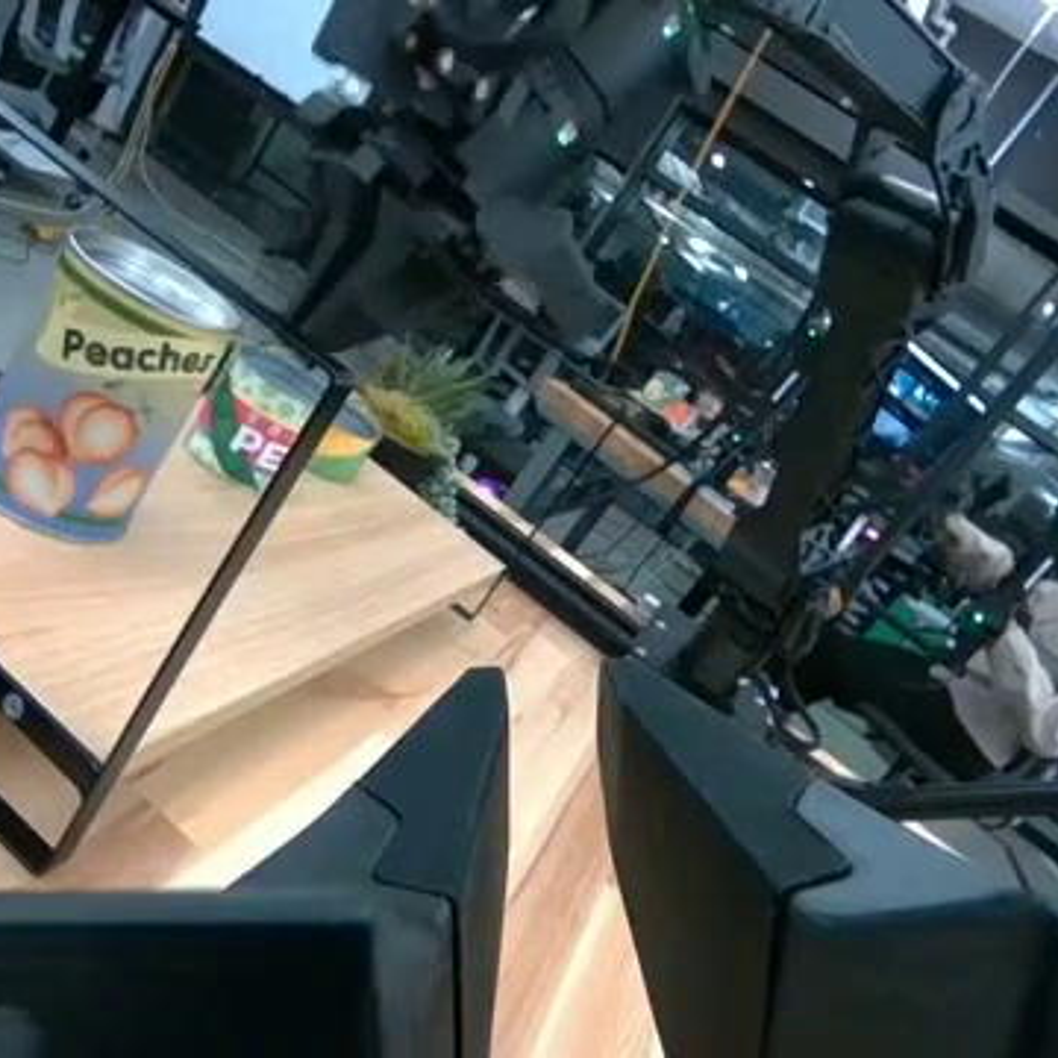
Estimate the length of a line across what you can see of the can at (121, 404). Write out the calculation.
True size: about 6.1 cm
Edge pixels: (21, 354), (179, 433)
Size in pixels = sqrt((179 - 21)^2 + (433 - 354)^2) = 177 px
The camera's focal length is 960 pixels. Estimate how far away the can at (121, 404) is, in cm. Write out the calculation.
Depth = focal length * true size / size in pixels = 960 * 6.1 / 177 = 33.1 cm
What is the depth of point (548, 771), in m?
0.541
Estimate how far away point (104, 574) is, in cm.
36.0
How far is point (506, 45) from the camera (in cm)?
33.8
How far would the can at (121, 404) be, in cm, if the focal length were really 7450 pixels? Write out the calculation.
Depth = focal length * true size / size in pixels = 7450 * 6.1 / 177 = 256.8 cm
